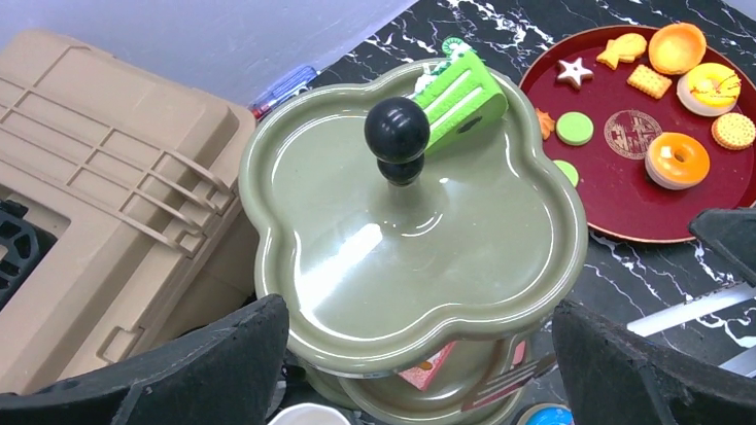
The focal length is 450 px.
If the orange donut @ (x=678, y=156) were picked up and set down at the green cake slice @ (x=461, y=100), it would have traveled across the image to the left.
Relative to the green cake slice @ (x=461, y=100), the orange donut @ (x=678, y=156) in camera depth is farther.
